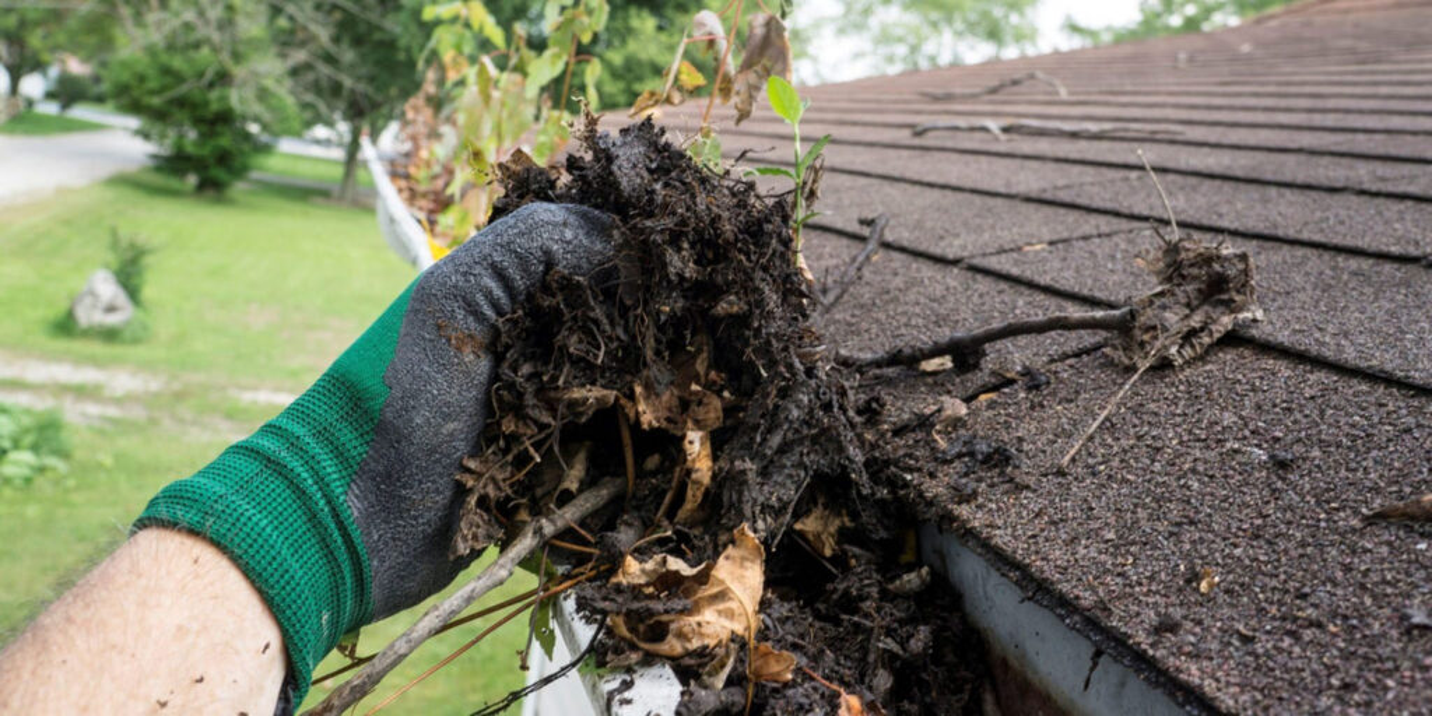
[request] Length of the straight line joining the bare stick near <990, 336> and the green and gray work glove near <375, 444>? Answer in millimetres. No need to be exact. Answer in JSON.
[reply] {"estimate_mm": 235}
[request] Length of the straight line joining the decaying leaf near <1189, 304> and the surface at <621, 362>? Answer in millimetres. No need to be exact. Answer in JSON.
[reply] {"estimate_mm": 224}
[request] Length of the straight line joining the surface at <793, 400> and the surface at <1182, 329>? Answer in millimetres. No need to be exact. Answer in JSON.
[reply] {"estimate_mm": 157}
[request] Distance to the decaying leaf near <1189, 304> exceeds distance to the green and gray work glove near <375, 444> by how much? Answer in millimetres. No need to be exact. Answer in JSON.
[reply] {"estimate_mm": 67}
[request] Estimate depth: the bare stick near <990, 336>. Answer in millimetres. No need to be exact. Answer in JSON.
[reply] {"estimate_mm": 455}
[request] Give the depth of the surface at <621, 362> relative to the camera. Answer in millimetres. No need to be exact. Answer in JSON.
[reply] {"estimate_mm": 400}
